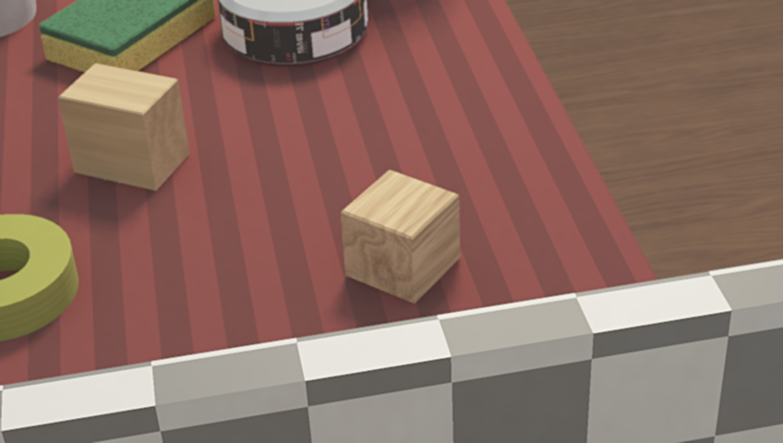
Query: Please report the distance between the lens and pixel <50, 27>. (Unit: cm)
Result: About 80.2cm.
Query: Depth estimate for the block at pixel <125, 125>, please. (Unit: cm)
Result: It's roughly 69.2cm from the lens.
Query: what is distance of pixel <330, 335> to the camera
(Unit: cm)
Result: I'd estimate 45.2cm.
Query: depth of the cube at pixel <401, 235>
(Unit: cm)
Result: Depth: 61.3cm.
